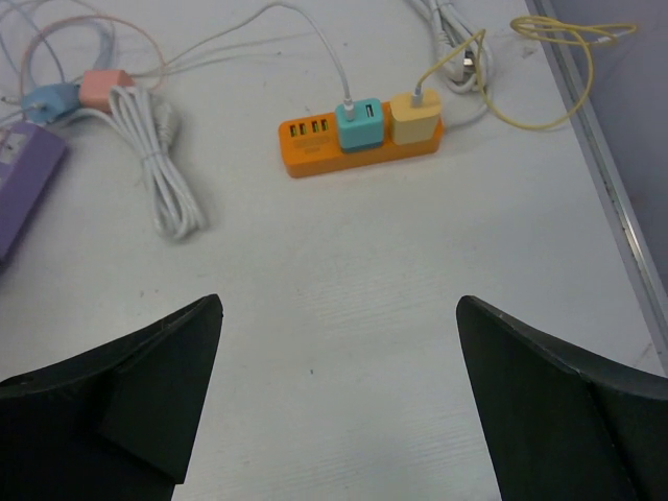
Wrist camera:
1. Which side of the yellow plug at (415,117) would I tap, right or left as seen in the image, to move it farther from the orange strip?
Left
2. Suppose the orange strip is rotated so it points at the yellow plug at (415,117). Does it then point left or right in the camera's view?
Right
